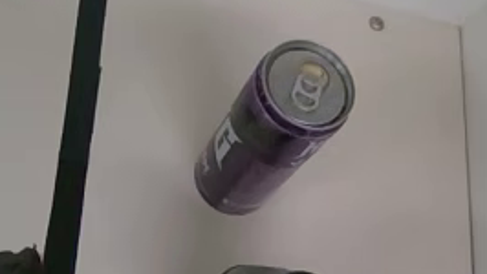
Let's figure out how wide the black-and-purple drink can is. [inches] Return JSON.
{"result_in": 2.1}

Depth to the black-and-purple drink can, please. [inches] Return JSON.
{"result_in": 15.3}

